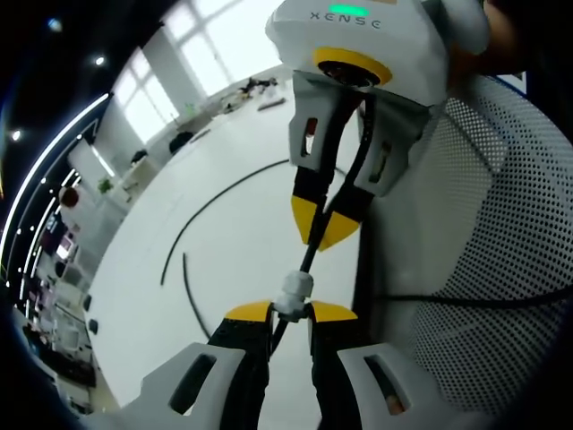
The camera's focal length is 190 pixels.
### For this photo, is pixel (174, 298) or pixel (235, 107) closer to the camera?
pixel (174, 298)

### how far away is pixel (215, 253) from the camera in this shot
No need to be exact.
346 mm

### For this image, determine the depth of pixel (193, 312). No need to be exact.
271 mm

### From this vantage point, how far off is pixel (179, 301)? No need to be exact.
296 mm

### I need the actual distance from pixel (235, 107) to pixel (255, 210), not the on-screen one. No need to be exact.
1265 mm

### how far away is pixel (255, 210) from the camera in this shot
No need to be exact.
381 mm

